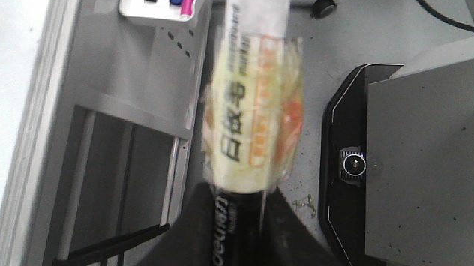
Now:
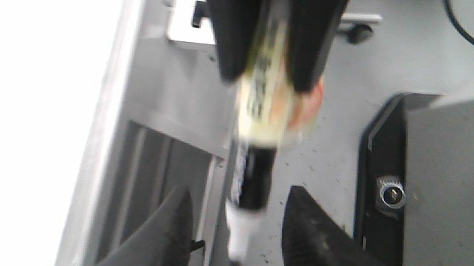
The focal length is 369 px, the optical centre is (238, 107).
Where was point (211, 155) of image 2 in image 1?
[173, 137]
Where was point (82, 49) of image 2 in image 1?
[10, 28]
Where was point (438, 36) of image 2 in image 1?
[398, 8]
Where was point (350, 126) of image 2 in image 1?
[315, 100]
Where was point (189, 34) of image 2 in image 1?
[140, 8]
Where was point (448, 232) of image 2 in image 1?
[407, 199]
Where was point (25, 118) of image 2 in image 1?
out of view
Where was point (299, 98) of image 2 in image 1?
moved
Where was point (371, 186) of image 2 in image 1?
[334, 157]
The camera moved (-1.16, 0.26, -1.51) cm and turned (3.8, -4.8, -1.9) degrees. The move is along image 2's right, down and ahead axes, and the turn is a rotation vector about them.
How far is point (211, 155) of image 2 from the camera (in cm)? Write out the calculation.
In image 1: (173, 137)
Lens distortion: small
Without the rotation = (173, 137) rotated by (-3.8, 4.8, 1.9) degrees = (203, 160)
Parallax in x = 203 - 211 = -8 px, too small to triangulate
Depth by eye ≈ 63.3 cm
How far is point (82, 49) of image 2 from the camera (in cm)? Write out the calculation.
In image 1: (10, 28)
Lens distortion: small
Without the rotation = (10, 28) rotated by (-3.8, 4.8, 1.9) degrees = (55, 50)
Parallax in x = 55 - 82 = -27 px
Pixels from centre = 55 - 238 = -183 px
Depth = (focal length × move right - pixels from centre × move ahead) / parallax = (369 × (-1.16) - (-183) × (-1.51)) / (-27) = (-428.04 - 276.33) / (-27) = -704.37 / (-27) = 26.1 cm
